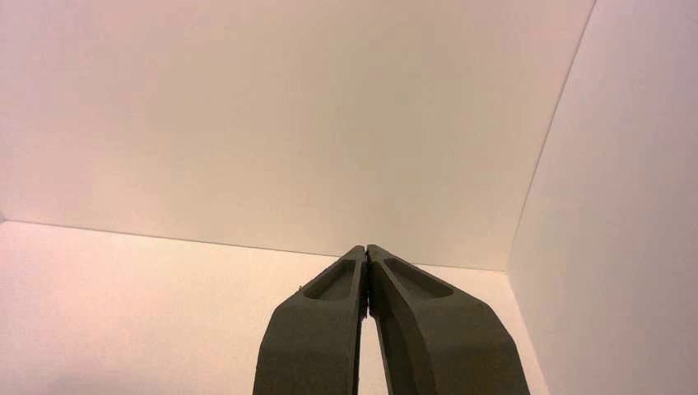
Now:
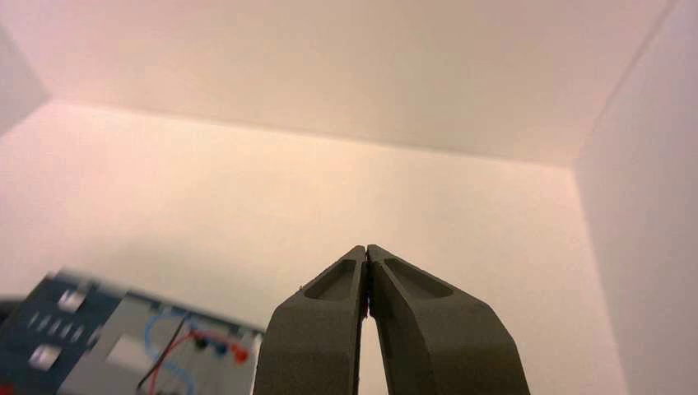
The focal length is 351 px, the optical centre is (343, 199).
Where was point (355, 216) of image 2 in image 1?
hidden
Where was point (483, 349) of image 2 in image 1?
on the gripper
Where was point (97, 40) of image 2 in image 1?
[67, 169]
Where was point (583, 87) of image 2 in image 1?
[498, 203]
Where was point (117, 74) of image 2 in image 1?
[80, 198]
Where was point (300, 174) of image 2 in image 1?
[256, 290]
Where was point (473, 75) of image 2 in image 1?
[408, 195]
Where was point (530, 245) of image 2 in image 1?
hidden
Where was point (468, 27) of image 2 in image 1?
[399, 158]
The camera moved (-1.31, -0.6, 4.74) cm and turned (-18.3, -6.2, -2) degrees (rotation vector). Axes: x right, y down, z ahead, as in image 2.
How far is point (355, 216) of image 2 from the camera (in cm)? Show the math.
Same point in image 1: hidden, so can't triangulate
Depth by eye ≈ 57.1 cm
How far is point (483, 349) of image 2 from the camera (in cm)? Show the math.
Same point in image 1: it moves with the camera, so can't triangulate
Depth by eye ≈ 7.0 cm
